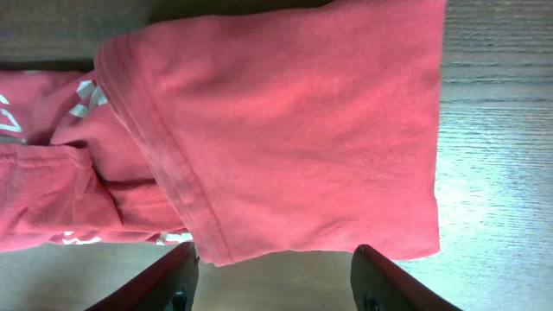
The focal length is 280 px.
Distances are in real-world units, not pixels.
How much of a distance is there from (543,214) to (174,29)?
25.9cm

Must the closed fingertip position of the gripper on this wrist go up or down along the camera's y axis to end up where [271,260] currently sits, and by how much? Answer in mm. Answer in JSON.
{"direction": "down", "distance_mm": 60}

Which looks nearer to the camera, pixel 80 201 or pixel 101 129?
pixel 101 129

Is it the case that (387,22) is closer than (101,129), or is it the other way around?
(387,22)

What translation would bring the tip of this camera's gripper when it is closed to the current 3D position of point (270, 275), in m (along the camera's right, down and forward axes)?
(-0.004, 0.078, 0.167)

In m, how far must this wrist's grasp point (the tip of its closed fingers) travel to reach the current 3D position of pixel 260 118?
0.077

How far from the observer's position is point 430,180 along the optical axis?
0.160 metres

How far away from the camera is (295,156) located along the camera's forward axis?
6.24 inches

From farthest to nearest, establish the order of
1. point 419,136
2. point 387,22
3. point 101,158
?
point 101,158
point 419,136
point 387,22

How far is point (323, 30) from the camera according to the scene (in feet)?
0.432

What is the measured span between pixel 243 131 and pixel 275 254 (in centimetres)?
13.8

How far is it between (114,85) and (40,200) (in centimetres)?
12.8

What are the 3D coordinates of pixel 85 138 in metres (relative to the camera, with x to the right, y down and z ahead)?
(-0.120, -0.010, 0.176)

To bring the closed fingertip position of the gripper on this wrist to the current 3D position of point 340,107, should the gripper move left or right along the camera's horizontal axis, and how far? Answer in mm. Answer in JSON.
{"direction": "right", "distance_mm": 35}

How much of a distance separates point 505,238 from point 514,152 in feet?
0.242

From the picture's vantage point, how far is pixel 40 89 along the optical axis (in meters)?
0.180

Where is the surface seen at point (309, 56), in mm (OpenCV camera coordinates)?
(17, -48, 136)

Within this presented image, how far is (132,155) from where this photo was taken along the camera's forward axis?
0.184 m

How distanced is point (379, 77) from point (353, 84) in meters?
0.013

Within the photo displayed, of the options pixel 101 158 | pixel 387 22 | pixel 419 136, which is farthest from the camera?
pixel 101 158

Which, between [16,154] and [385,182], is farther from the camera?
[16,154]

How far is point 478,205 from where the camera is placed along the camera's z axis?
19.3cm

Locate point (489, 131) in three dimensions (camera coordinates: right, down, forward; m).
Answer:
(0.129, -0.014, 0.167)

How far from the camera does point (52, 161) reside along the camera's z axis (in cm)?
18.6

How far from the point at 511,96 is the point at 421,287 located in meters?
0.149

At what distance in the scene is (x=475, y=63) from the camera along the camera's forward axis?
0.491 feet

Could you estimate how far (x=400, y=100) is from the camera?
0.474 feet
